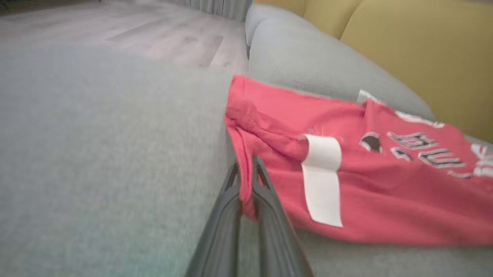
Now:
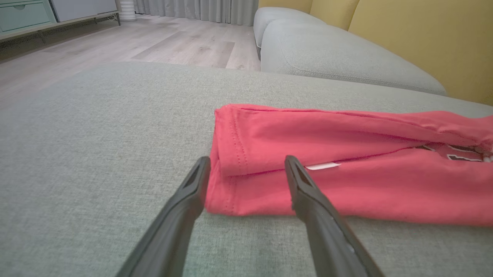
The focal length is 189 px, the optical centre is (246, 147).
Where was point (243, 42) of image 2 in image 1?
[233, 37]
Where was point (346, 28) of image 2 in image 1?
[339, 37]
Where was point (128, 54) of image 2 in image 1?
[104, 35]
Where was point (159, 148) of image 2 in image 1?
[55, 216]
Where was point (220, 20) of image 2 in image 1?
[211, 11]
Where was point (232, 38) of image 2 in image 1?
[221, 32]
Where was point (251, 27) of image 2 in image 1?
[242, 23]
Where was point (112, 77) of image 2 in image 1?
[39, 69]
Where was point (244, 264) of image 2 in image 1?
out of view
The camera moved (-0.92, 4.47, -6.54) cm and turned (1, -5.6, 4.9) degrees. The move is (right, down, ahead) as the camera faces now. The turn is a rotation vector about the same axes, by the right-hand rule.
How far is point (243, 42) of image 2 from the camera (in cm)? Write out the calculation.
Same point in image 1: (233, 37)
Lens distortion: small
Without the rotation = (233, 37) rotated by (-1, 5.6, -4.9) degrees = (242, 43)
Parallax in x = 242 - 243 = -1 px, too small to triangulate
Depth by eye ≈ 213.2 cm
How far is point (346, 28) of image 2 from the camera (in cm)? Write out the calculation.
Same point in image 1: (339, 37)
Lens distortion: small
Without the rotation = (339, 37) rotated by (-1, 5.6, -4.9) degrees = (352, 27)
Parallax in x = 352 - 346 = 6 px, too small to triangulate
Depth by eye ≈ 138.6 cm
